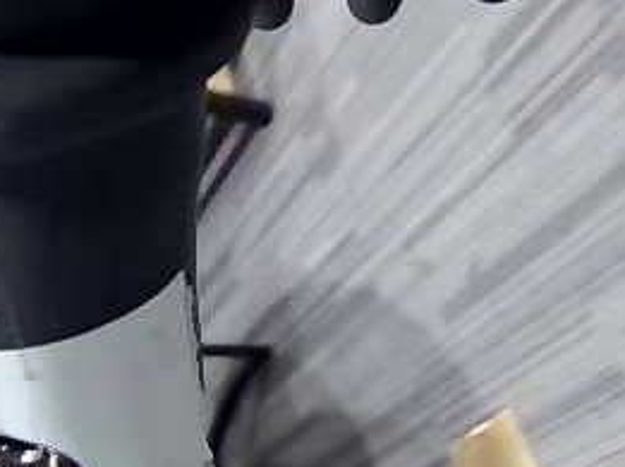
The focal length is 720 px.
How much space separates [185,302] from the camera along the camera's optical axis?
9.6 cm

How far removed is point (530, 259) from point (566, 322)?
0.279ft

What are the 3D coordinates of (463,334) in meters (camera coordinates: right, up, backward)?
(0.192, -0.127, -0.956)

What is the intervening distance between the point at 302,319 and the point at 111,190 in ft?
3.888

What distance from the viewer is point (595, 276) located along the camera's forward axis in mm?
814

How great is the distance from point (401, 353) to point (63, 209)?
1.002 m

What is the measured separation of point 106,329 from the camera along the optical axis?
0.083 meters

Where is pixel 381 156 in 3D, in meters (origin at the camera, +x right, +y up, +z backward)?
(0.105, 0.121, -1.116)

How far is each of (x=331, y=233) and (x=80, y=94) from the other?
114.1cm

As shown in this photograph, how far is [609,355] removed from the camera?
2.610ft

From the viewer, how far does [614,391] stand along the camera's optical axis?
0.788 m

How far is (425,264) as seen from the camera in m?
1.023

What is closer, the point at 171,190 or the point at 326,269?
the point at 171,190

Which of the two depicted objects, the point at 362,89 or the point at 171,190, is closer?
the point at 171,190

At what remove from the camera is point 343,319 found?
115.5cm

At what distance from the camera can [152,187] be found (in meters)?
0.072

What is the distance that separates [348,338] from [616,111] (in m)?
0.527

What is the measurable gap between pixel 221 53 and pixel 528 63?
2.969 feet

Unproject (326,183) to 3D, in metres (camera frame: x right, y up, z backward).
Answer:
(0.022, 0.089, -1.226)

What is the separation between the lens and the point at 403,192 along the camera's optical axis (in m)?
1.067

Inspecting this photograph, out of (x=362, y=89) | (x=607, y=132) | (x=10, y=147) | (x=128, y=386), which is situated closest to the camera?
(x=10, y=147)

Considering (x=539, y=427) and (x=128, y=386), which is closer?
(x=128, y=386)

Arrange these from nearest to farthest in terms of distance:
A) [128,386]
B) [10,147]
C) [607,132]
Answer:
[10,147]
[128,386]
[607,132]
